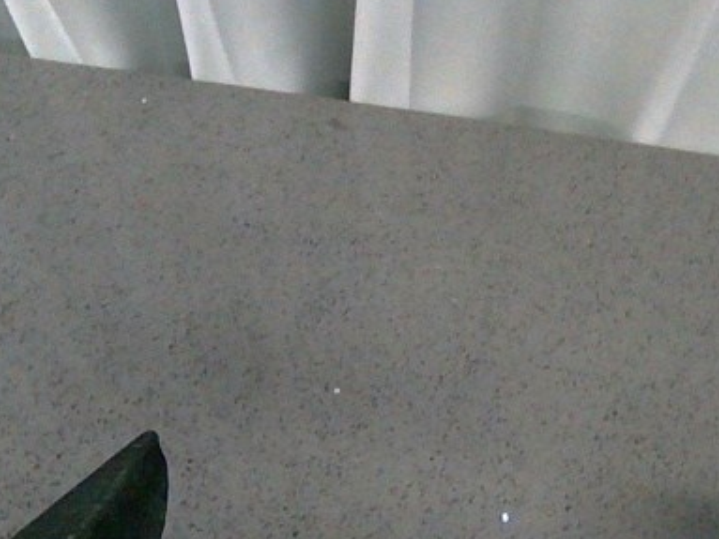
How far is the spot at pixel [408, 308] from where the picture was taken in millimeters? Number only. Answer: 426
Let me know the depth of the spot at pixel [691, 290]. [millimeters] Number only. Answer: 431
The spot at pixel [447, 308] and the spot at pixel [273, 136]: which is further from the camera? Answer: spot at pixel [273, 136]
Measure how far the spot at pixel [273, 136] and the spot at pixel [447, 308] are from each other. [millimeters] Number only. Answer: 185
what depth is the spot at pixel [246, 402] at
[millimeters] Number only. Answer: 390
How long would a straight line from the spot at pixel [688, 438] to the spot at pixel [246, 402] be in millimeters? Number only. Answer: 228
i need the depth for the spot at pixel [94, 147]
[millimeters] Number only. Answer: 517
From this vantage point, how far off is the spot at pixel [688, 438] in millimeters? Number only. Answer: 371
